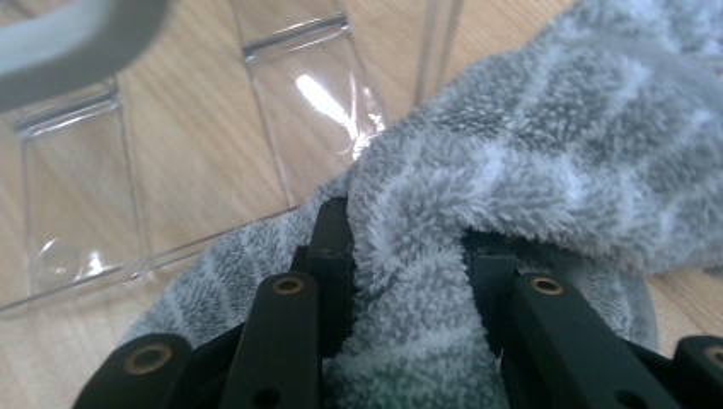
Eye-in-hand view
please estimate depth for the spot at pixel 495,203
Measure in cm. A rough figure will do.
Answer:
8
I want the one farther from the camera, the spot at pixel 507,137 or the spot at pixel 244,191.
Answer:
spot at pixel 244,191
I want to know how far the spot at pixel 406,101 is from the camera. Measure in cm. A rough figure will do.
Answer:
15
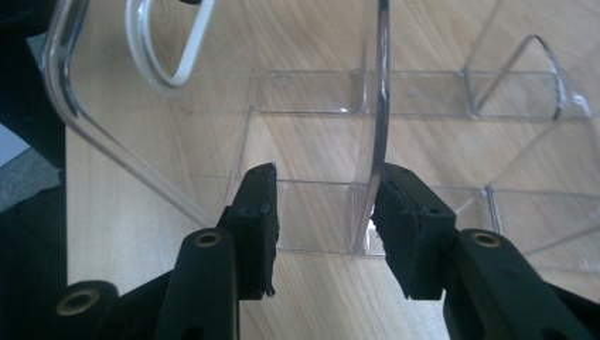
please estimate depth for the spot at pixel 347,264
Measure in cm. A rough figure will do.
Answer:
18
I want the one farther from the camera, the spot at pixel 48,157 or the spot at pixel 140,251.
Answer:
spot at pixel 48,157
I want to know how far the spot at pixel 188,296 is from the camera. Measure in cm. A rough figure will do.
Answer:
5
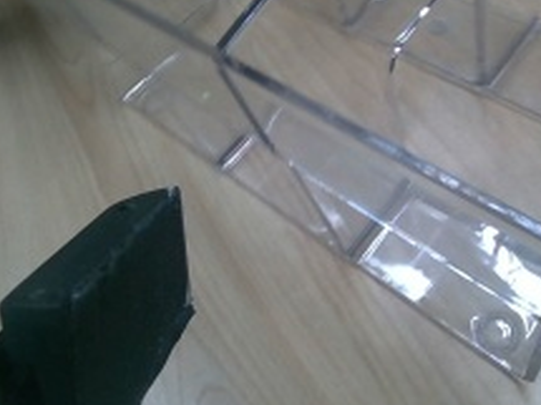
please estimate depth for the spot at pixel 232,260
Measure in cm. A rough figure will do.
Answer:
23
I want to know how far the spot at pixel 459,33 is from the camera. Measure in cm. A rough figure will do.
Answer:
25
